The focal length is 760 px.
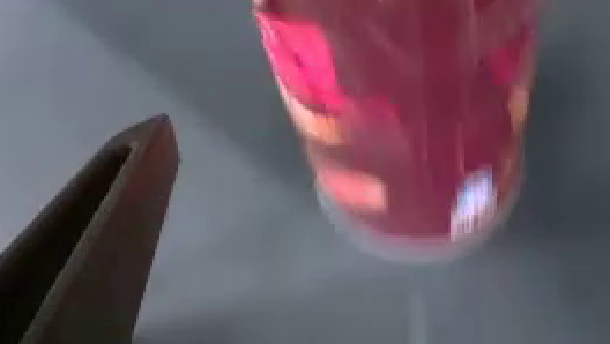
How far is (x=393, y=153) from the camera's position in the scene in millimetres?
154

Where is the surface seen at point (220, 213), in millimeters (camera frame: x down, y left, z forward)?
(13, 26, 248)

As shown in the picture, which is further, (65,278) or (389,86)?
(389,86)

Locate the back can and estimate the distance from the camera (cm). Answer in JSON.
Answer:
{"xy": [410, 8], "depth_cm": 11.2}

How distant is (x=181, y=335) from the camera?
0.24m

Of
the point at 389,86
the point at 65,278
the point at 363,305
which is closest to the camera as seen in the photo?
the point at 65,278

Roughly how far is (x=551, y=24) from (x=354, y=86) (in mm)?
145

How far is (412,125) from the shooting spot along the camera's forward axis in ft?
0.47

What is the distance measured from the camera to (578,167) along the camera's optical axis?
23.2 centimetres

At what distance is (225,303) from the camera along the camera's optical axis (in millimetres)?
237

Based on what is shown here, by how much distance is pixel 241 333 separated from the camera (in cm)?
23.3

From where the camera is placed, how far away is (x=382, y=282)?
0.756 feet

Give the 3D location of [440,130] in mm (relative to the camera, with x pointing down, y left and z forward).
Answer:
(-8, -26, 146)

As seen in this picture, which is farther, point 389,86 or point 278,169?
point 278,169

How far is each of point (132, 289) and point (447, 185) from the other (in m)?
0.08

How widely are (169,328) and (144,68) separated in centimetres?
9.2

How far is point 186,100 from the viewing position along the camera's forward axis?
0.27 meters

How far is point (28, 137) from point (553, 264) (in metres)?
0.18
